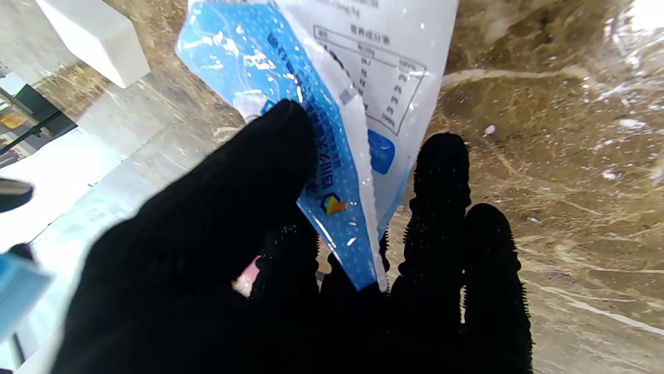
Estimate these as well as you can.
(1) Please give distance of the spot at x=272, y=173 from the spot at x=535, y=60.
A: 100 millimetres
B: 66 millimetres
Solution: A
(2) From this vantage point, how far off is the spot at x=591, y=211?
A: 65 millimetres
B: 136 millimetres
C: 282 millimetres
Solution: B
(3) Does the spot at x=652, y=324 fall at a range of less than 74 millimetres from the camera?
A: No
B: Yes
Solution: A
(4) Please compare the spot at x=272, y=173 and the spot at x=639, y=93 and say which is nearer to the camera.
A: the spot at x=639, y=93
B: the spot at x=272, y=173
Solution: B
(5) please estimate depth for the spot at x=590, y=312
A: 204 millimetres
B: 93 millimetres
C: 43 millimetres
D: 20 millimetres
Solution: A
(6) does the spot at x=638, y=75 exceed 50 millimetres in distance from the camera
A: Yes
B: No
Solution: A
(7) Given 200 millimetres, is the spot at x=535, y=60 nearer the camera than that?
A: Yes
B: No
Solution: A
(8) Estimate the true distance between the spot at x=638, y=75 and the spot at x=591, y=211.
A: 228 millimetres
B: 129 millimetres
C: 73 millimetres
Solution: C
